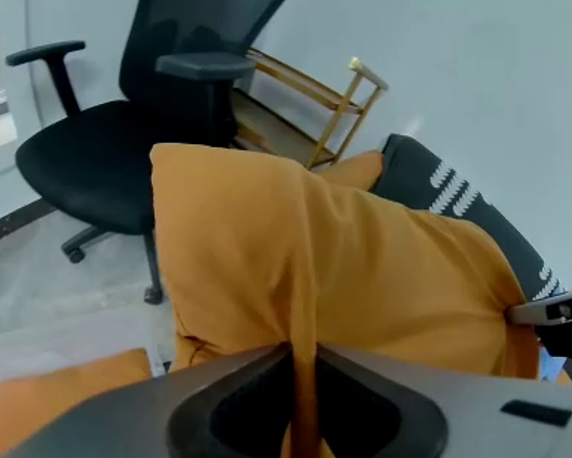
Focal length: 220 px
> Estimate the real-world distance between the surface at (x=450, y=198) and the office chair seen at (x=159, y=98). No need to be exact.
42 in
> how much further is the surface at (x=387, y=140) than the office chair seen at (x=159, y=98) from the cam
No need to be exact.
5 in
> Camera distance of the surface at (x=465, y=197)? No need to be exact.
26 in
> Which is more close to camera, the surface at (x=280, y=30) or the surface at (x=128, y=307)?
the surface at (x=128, y=307)
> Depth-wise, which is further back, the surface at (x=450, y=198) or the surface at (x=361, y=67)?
the surface at (x=450, y=198)
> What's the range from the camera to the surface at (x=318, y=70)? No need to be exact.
33 in
